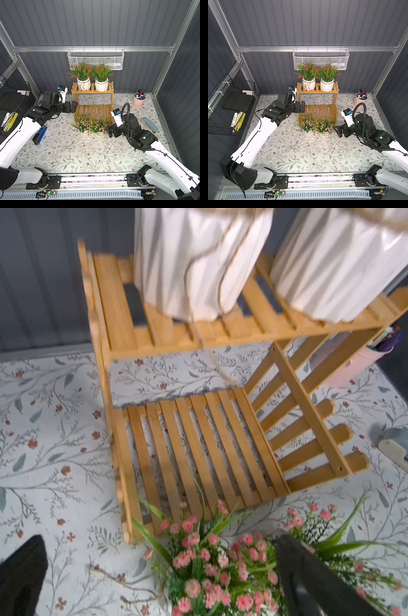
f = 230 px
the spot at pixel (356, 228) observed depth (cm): 17.7
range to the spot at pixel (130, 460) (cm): 37.9
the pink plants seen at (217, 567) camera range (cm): 23.8
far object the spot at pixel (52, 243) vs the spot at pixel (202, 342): spot at pixel (52, 243)
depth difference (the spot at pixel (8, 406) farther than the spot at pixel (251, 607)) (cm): 14.6
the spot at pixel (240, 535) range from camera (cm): 40.3
